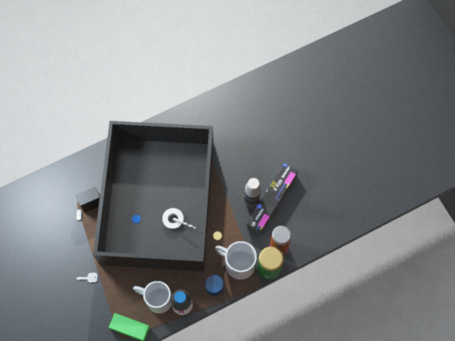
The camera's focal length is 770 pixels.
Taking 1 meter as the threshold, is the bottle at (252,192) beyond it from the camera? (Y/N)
Y
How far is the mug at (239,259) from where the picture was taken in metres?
About 2.2 meters
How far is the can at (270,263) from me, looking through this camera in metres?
About 2.1 meters
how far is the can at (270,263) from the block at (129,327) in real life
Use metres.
About 0.4 meters
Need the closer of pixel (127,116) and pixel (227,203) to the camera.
Pixel (227,203)
